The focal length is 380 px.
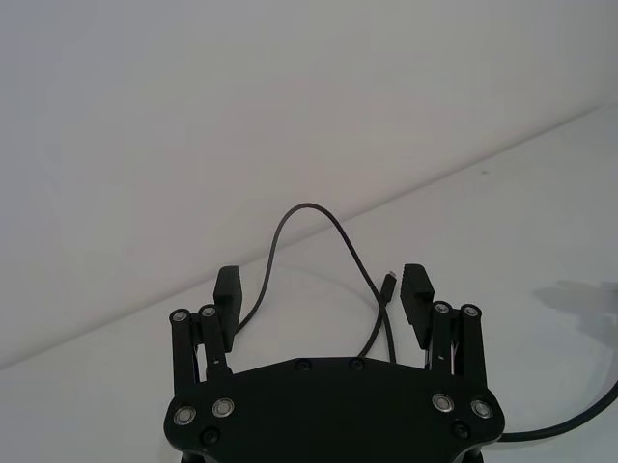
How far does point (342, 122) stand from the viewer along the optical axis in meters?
0.489

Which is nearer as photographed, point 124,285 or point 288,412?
point 288,412

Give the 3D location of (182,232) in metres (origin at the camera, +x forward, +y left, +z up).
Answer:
(0.427, 0.141, 0.000)

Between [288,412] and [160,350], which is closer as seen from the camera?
[288,412]

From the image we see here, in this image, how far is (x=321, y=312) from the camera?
41.9cm

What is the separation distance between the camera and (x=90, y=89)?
330 mm

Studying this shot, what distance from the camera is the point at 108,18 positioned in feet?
1.054

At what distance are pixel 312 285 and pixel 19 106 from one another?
1.079 ft

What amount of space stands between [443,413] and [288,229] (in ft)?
1.394

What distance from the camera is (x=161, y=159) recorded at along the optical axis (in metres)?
0.384

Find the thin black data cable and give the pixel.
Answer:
[309, 204]

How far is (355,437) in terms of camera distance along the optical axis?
9.2 centimetres

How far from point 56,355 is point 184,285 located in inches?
5.84

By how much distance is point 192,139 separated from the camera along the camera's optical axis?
395mm

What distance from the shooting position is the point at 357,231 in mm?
523

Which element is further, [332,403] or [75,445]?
[75,445]

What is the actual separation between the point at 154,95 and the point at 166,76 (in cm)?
2.2

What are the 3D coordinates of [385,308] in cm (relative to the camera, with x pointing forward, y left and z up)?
(40.4, -8.3, -8.0)
